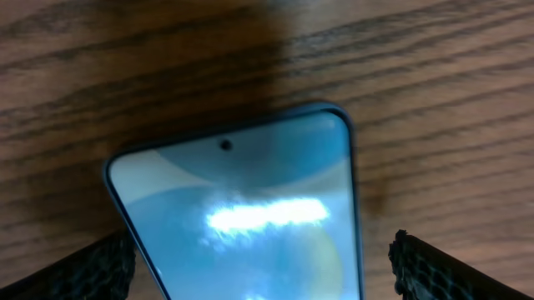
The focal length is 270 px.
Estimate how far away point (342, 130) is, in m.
0.08
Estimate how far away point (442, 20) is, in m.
0.08
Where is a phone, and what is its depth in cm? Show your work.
Location: (234, 195)
Edge pixels: (123, 217), (357, 199)
Apparent size = √((357 - 123)² + (217 - 199)²) = 235 px
Real size ≈ 7.9 cm
Distance from the camera = focal length · real size / apparent size = 270 · 7.9 / 235 = 9.1 cm
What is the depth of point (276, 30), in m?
0.08
